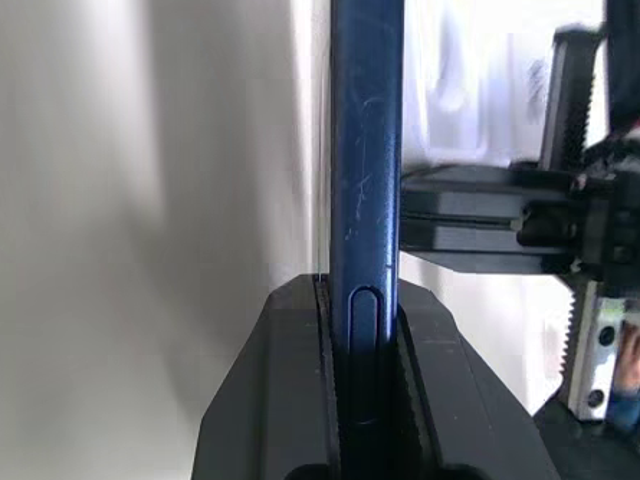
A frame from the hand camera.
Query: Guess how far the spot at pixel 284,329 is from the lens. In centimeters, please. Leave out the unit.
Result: 7.4
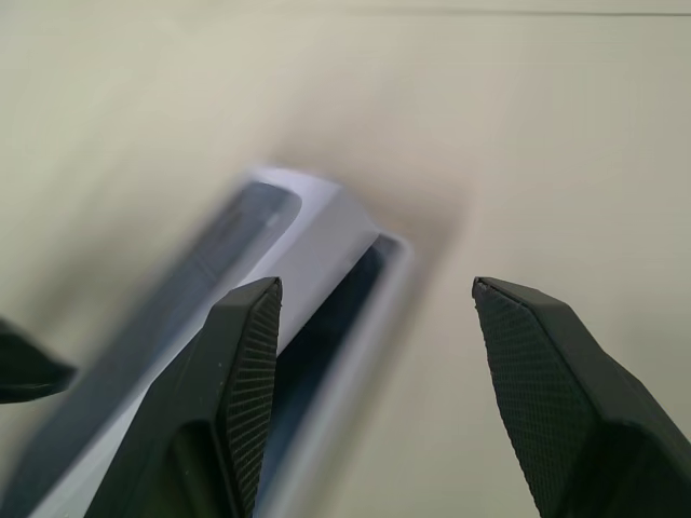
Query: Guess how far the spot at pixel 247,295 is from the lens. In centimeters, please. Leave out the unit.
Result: 8.4
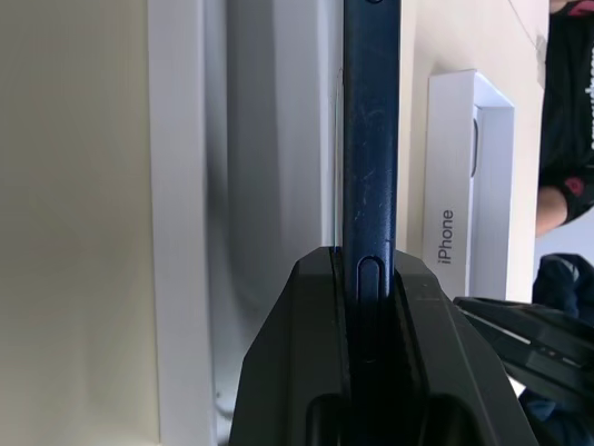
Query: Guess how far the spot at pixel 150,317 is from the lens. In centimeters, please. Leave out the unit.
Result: 10.5
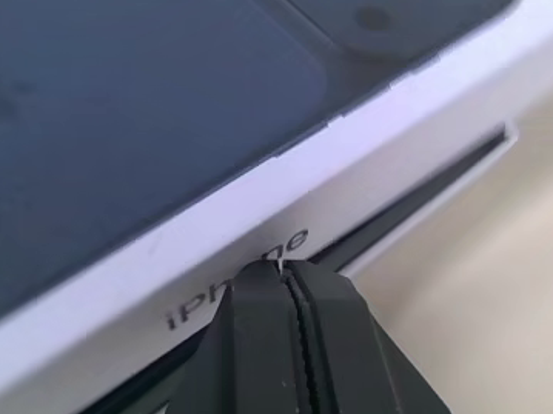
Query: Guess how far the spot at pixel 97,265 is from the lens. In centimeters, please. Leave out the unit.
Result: 8.3
